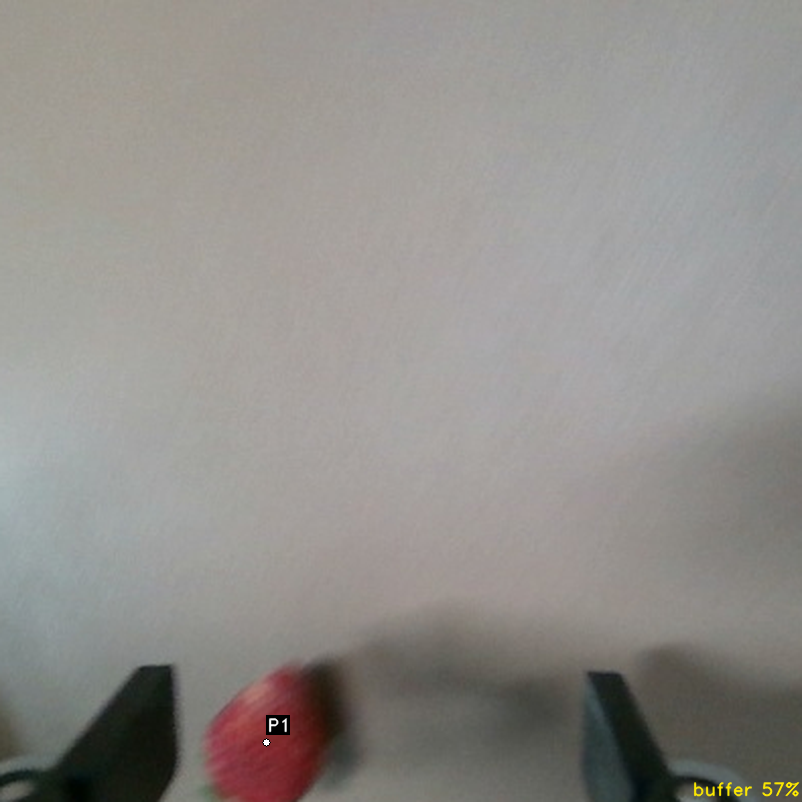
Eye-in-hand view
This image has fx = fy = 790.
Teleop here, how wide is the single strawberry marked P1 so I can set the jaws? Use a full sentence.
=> The breadth of the single strawberry marked P1 is about 0.034 metres.
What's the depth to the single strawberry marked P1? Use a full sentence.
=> The range from the camera to the single strawberry marked P1 is 0.207 metres.
